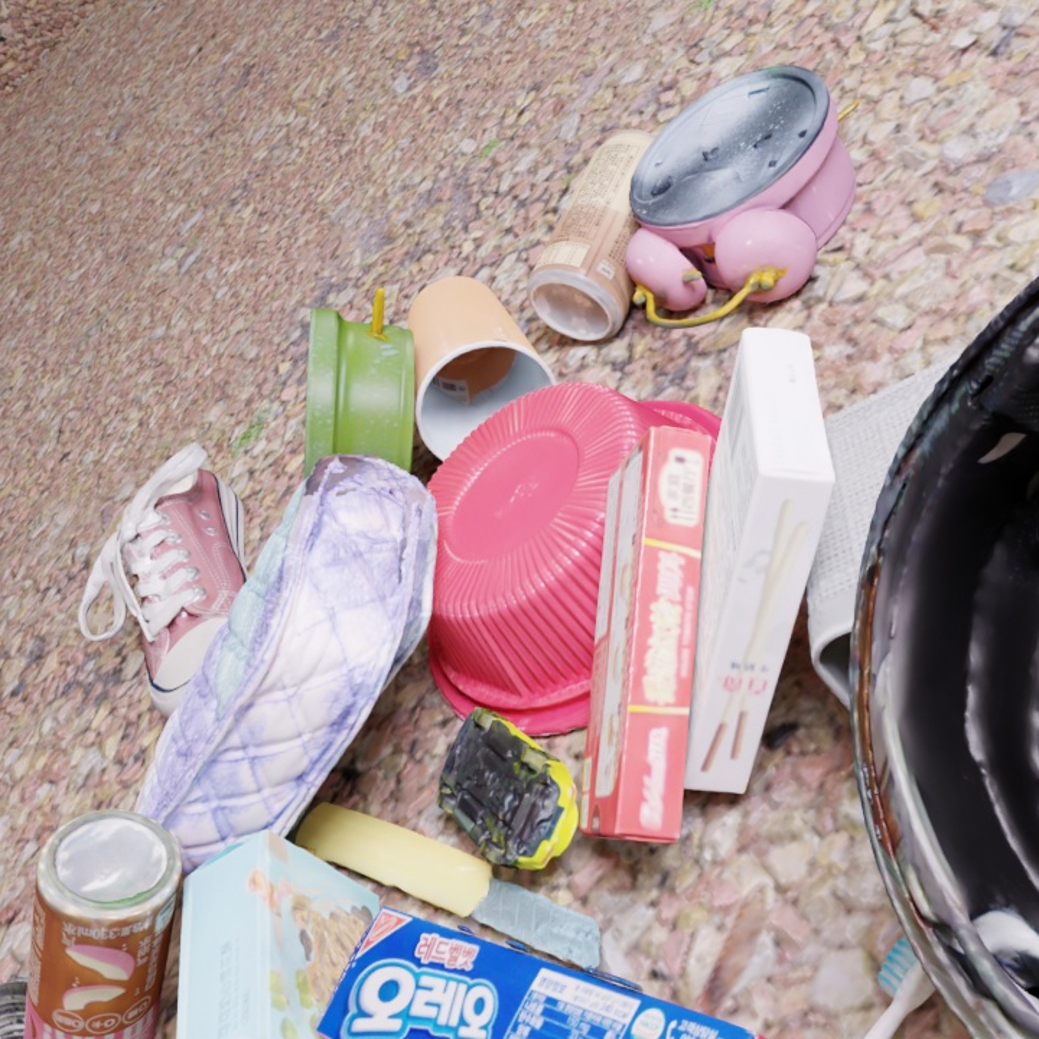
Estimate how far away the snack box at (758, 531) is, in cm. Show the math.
Opposite edges: (793, 332), (726, 794)
Real size across the line of sight ≈ 17.1 cm
Size in the image = √((793 − 726)² + (794 − 332)²) = 467 px
Focal length ≈ 1320 px
Distance = focal length × real size / size in the image = 1320 × 17.1 / 467 = 48.3 cm
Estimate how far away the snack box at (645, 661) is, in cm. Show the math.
Opposite edges: (664, 427), (627, 839)
Real size across the line of sight ≈ 16.1 cm
Size in the image = √((664 − 627)² + (839 − 427)²) = 414 px
Distance = focal length × real size / size in the image = 1320 × 16.1 / 414 = 51.3 cm
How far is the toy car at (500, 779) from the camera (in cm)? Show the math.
Opposite edges: (448, 751), (569, 845)
Real size across the line of sight ≈ 6.5 cm
Size in the image = √((569 − 448)² + (845 − 751)²) = 153 px
Distance = focal length × real size / size in the image = 1320 × 6.5 / 153 = 56.1 cm
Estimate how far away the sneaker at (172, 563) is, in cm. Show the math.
Opposite edges: (202, 448), (93, 642)
Real size across the line of sight ≈ 13.4 cm
Size in the image = √((202 − 93)² + (642 − 448)²) = 223 px
Distance = focal length × real size / size in the image = 1320 × 13.4 / 223 = 79.3 cm
